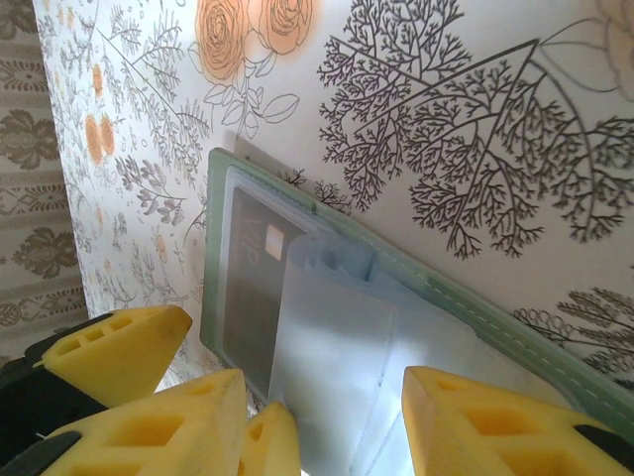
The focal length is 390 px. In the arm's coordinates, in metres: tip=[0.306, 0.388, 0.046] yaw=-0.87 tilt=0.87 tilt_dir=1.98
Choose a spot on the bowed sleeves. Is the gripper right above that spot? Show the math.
Bowed sleeves: at (337, 368)
Spot straight below the gripper: (373, 359)
Gap right in the image ≈ -0.012 m
Gap up in the image ≈ -0.007 m
Image right, in the arm's axes = (cos(yaw), sin(yaw)) = (cos(-0.87), sin(-0.87)) = (0.645, -0.764)
Image up, in the arm's axes = (-sin(yaw), cos(yaw)) = (0.764, 0.645)
Move = gap right × image right + gap up × image up = -0.012 × (0.645, -0.764) + (-0.007) × (0.764, 0.645) = (-0.013, 0.005) m
Goal = tip + move = (0.306, 0.388) + (-0.013, 0.005) = (0.293, 0.393) m
Distance to move = √((-0.013)² + 0.005²) = 0.014 m
Lined up (within 0.02 m)? 0.014 < 0.02, so yes
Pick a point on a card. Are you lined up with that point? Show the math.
Card: at (249, 288)
Spot straight below the gripper: (373, 359)
Gap right in the image ≈ -0.073 m
Gap up in the image ≈ 0.000 m
Image right, in the arm's axes = (cos(yaw), sin(yaw)) = (cos(-0.87), sin(-0.87)) = (0.645, -0.764)
Image up, in the arm's axes = (-sin(yaw), cos(yaw)) = (0.764, 0.645)
Move = gap right × image right + gap up × image up = -0.073 × (0.645, -0.764) + 0.000 × (0.764, 0.645) = (-0.047, 0.056) m
Goal = tip + move = (0.306, 0.388) + (-0.047, 0.056) = (0.259, 0.444) m
Distance to move = √((-0.047)² + 0.056²) = 0.073 m
Lined up (within 0.02 m)? 0.073 ≥ 0.02, so no
